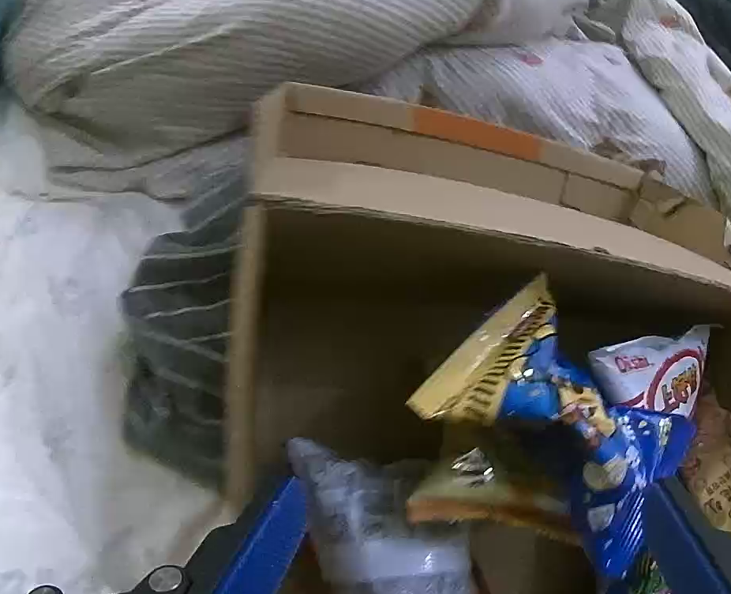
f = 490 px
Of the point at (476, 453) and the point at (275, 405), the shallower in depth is the point at (476, 453).
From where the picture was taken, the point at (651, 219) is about 33.2 cm away.
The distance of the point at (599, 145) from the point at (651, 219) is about 13.1 cm.
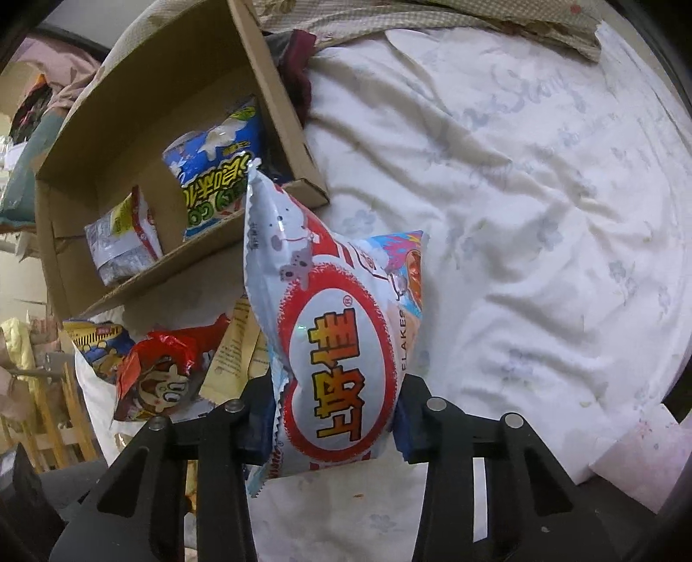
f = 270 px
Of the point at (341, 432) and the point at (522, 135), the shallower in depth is the point at (341, 432).
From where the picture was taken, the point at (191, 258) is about 16.9 cm away.
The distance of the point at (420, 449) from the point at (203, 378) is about 15.5 cm.
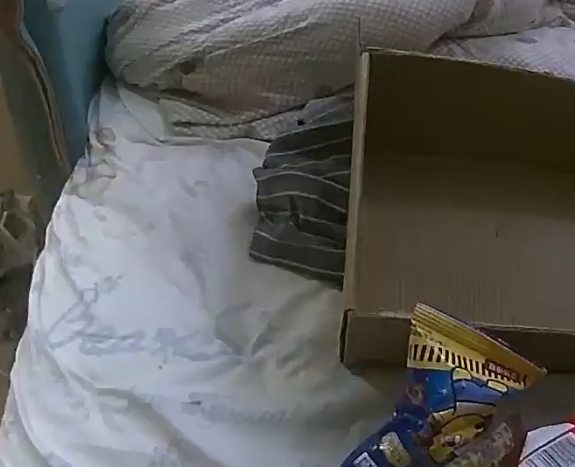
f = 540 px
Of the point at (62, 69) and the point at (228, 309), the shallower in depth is the point at (228, 309).
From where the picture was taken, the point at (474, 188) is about 39.9 cm away.
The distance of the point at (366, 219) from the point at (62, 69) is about 37.6 cm.
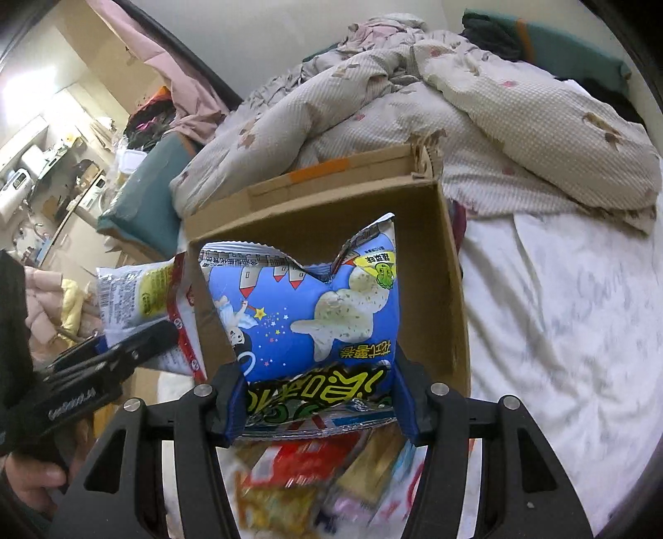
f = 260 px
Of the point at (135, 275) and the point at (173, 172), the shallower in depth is the point at (135, 275).
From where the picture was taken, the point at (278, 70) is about 109.1 cm away.
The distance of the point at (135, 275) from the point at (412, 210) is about 24.2 cm.
